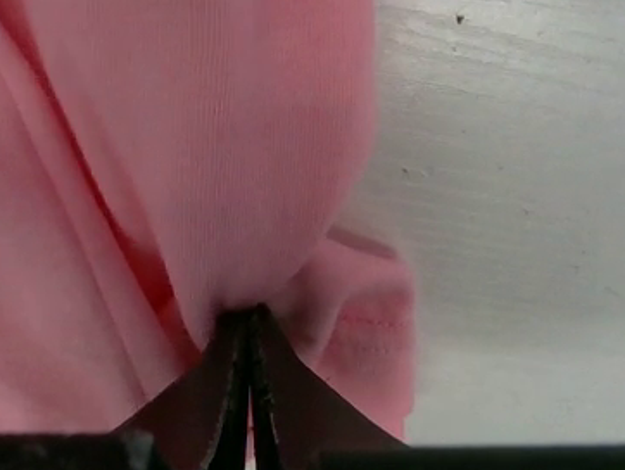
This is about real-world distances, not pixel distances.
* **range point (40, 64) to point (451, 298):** 9.5 centimeters
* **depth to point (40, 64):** 11.5 centimeters
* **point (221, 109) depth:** 11.7 centimeters
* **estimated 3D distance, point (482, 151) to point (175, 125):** 5.6 centimeters
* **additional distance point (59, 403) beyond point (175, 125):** 3.8 centimeters
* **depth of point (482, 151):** 12.8 centimeters
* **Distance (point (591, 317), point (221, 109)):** 9.4 centimeters
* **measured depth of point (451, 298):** 14.9 centimeters
